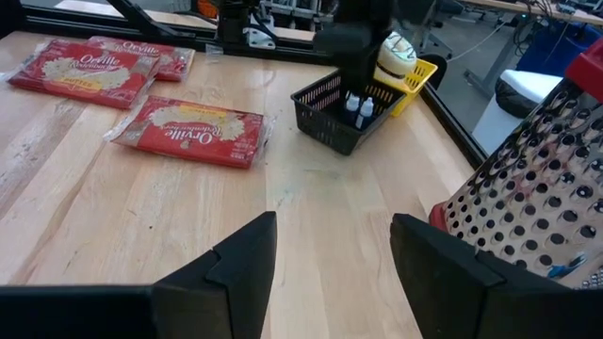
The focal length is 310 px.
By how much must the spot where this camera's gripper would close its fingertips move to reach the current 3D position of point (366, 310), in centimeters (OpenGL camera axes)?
(4.3, -9.8, -14.5)

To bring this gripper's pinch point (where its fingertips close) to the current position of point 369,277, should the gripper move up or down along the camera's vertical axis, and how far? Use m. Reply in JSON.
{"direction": "down", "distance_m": 0.078}

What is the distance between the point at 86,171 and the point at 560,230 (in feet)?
1.368

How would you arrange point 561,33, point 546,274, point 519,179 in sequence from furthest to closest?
point 561,33 → point 519,179 → point 546,274

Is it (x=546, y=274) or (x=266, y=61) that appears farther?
(x=266, y=61)

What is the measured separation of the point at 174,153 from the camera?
341 millimetres

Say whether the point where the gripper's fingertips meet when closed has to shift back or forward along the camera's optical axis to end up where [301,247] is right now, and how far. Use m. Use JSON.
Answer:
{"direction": "forward", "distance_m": 0.181}

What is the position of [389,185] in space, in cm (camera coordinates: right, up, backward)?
(10.7, -1.7, -37.7)

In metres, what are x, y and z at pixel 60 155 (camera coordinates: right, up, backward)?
(-0.262, 0.017, -0.325)

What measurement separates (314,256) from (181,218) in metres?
0.132

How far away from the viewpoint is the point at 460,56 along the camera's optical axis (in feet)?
10.219

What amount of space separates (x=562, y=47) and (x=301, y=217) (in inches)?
115.72

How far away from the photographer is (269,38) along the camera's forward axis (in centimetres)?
59.4

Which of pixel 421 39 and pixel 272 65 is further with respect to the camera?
pixel 421 39

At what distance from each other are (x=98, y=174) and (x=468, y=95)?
3.004m

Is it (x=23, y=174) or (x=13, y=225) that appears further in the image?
(x=23, y=174)

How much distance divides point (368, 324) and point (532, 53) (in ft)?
10.117

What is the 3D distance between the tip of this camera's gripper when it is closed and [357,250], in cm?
20.2

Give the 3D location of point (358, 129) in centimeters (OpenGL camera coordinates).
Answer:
(8.2, 6.3, -45.0)

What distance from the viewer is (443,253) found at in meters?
0.072

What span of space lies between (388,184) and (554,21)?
2873 mm

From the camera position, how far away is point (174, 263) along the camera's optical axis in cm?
25.8

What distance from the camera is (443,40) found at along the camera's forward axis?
3.299m

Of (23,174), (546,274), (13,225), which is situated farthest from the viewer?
(23,174)

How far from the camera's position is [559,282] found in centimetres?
20.7

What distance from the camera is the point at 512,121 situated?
1.417 metres

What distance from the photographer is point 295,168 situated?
37.1 centimetres
